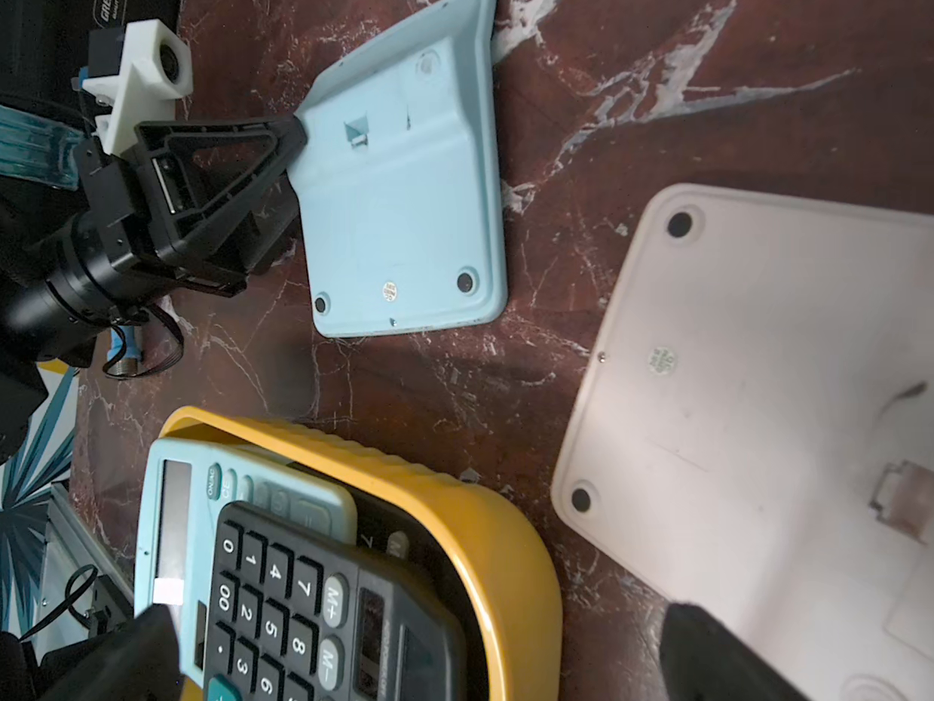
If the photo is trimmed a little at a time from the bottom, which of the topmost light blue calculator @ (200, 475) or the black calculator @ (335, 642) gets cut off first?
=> The black calculator
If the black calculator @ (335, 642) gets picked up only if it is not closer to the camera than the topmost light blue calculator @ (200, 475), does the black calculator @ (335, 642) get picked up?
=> No
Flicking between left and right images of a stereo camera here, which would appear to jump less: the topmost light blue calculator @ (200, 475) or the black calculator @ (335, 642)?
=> The topmost light blue calculator
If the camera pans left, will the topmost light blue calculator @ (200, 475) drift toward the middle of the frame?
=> Yes
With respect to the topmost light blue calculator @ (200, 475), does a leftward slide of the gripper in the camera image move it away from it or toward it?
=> Toward it
